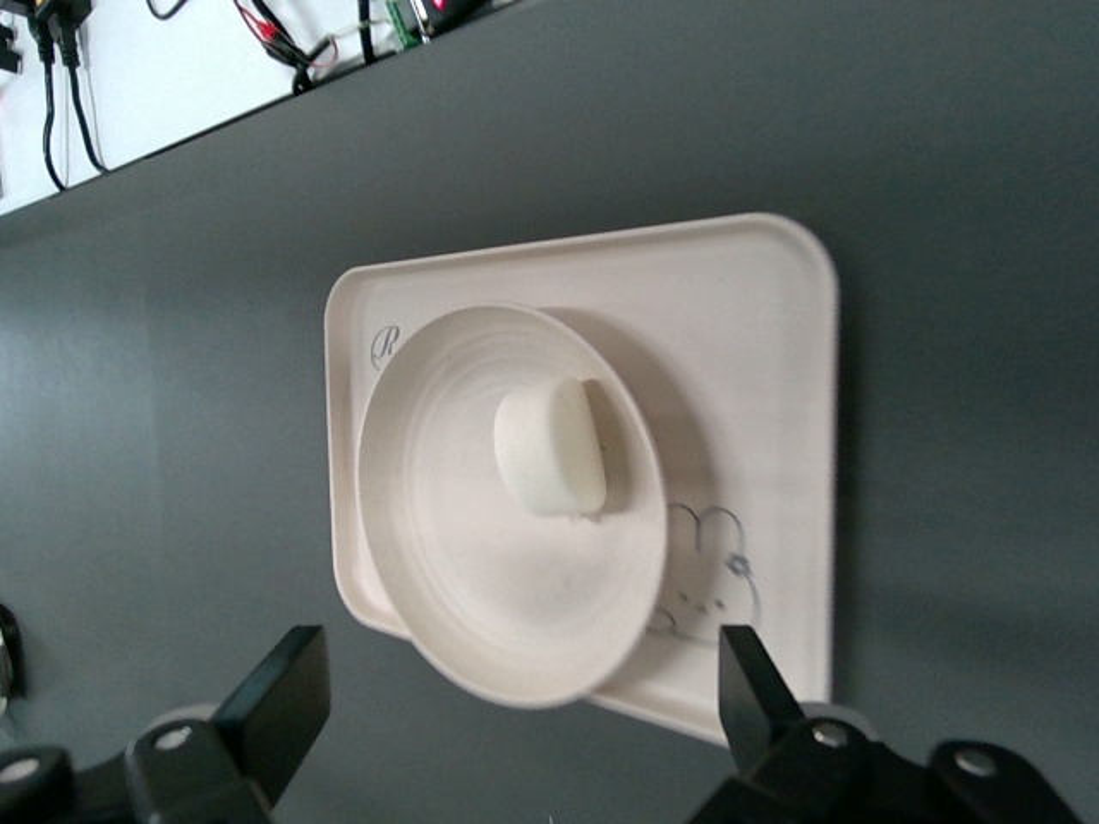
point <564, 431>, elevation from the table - 3.5 cm.
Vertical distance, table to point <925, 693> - 0.0 cm.
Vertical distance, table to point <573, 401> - 2.6 cm.
